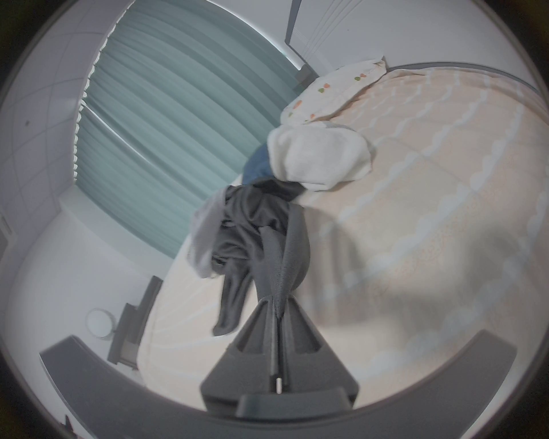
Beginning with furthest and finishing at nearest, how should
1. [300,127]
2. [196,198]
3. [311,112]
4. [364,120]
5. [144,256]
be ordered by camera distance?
[144,256] → [196,198] → [311,112] → [364,120] → [300,127]

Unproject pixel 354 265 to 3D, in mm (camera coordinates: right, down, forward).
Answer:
(78, 44, 129)

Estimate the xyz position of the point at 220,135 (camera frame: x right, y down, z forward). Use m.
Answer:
(-0.506, -0.801, 1.251)

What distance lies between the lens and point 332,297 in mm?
125

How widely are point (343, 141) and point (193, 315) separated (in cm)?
50.3

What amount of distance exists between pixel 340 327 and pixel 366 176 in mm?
181

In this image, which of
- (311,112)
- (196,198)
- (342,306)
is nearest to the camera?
(342,306)

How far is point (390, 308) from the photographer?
83 millimetres

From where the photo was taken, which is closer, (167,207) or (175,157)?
(175,157)

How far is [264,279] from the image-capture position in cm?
17.8

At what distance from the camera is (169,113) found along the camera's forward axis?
104.8 centimetres

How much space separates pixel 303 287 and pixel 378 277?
0.08m

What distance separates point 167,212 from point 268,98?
187.9 centimetres

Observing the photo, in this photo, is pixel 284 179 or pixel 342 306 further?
pixel 284 179

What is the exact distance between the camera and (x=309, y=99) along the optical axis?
1.325 feet

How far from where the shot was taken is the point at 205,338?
22.8cm

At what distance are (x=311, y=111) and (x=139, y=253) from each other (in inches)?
122.06

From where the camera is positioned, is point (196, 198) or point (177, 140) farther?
point (196, 198)

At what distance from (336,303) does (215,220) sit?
30.4 centimetres

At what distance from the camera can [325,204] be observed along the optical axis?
0.693ft

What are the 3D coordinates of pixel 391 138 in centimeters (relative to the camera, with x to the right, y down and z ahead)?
(17.9, -12.4, 17.1)

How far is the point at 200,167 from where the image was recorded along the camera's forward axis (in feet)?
4.72

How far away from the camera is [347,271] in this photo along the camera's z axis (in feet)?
0.43
